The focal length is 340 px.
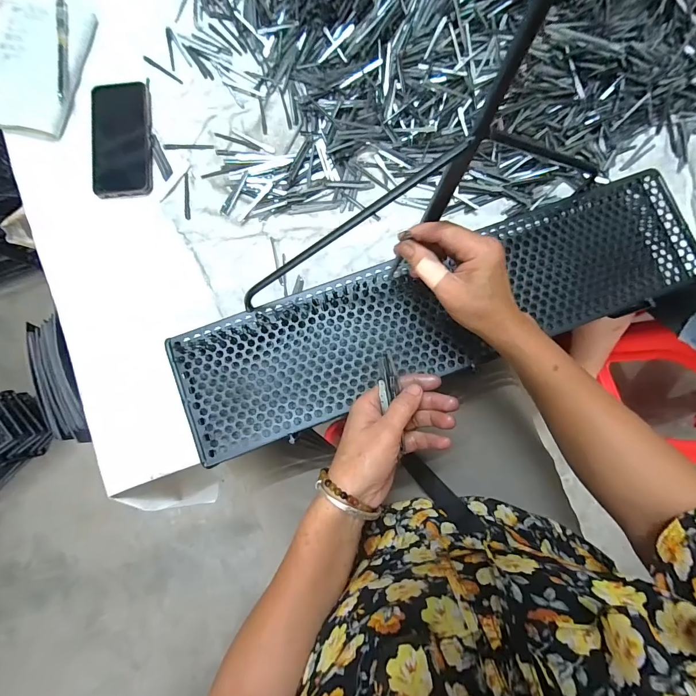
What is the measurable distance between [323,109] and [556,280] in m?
0.39

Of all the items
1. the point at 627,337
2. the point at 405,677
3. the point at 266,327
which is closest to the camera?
the point at 405,677

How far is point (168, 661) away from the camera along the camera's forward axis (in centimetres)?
91.3

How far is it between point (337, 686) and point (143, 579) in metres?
1.02

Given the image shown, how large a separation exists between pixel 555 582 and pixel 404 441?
0.471 ft

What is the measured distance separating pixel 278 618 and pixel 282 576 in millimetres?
30

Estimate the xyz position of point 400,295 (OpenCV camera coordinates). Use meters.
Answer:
(0.058, -0.058, 0.380)

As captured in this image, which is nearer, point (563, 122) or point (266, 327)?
point (266, 327)

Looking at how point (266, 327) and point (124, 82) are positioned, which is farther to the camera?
point (124, 82)

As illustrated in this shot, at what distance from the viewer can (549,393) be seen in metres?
0.31

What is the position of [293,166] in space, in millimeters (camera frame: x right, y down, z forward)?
(-75, -251, 474)

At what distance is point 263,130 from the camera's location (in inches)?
19.41

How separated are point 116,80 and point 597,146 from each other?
689 mm

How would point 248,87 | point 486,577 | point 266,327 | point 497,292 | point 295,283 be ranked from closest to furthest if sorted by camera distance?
point 486,577 < point 497,292 < point 266,327 < point 295,283 < point 248,87

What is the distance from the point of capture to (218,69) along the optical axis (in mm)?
506

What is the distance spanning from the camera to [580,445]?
0.30 meters

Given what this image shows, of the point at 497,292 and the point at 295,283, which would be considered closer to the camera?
the point at 497,292

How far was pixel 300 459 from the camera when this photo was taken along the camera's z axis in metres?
0.51

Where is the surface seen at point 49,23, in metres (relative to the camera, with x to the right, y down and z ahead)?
(-0.446, -0.484, 0.511)

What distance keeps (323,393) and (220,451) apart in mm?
123

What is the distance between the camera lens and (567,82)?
46.1cm

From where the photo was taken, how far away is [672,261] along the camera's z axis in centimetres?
40.8

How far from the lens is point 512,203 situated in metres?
0.47
